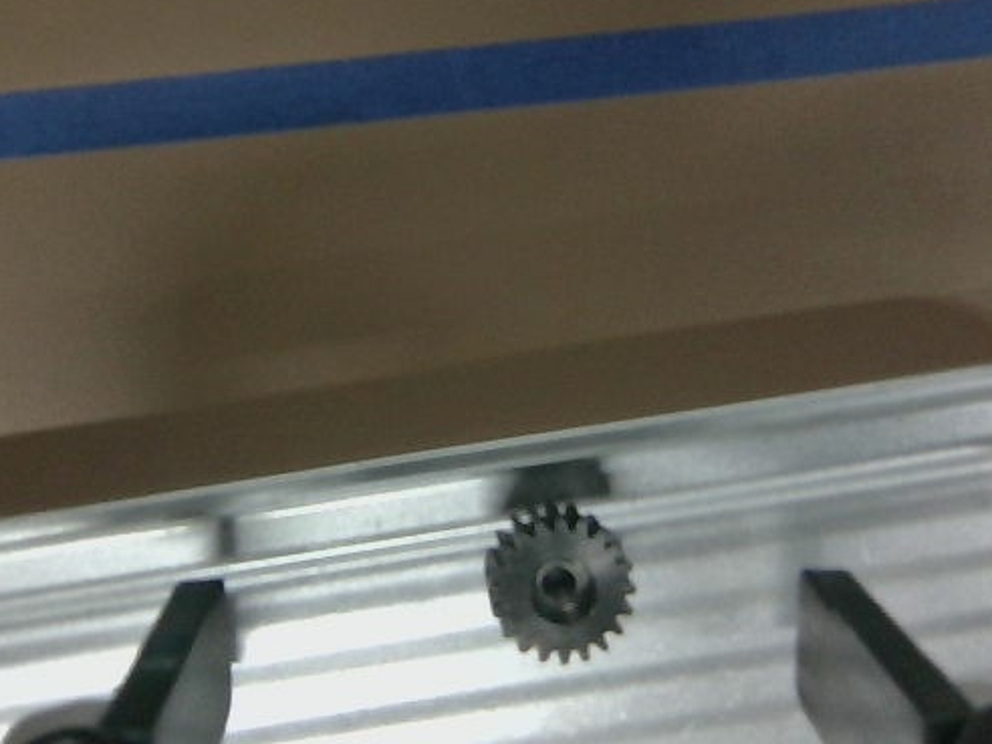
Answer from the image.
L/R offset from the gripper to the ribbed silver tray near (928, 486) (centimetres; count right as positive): 6.7
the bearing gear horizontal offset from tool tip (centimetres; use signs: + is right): 0.7
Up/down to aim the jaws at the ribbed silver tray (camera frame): up
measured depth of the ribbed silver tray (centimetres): 15.0
